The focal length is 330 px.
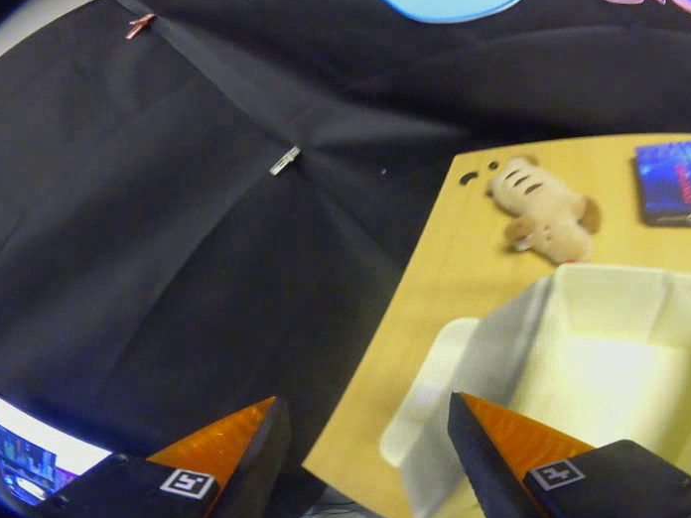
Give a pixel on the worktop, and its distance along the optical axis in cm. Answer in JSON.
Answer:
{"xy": [460, 269], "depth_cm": 52.6}

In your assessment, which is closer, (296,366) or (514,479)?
(514,479)

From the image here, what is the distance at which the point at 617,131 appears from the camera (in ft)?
1.488

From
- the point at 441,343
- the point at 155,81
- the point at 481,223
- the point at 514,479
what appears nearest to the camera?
the point at 514,479

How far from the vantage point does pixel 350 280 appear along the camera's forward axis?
977 millimetres

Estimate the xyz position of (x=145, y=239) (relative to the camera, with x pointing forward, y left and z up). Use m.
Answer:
(0.668, 0.474, 0.057)

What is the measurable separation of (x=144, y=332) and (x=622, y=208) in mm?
987

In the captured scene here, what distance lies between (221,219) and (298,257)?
241 millimetres

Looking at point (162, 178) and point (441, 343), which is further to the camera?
point (162, 178)

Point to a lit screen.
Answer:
[29,458]

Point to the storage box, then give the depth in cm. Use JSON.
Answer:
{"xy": [618, 368], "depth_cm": 22.6}

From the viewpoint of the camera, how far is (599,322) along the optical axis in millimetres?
241

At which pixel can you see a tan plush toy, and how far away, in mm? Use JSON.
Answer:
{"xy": [545, 214], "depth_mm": 388}

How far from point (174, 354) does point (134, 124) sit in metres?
0.668

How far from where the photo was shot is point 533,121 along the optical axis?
573 mm

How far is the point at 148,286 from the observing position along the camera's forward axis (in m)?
0.667

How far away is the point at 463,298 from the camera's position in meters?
0.478

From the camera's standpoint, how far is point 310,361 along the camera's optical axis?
2.892ft

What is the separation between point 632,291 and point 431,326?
1.086 feet

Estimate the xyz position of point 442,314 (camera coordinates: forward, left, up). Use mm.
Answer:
(486, -150, -98)

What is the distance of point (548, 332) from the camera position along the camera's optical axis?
21.6cm
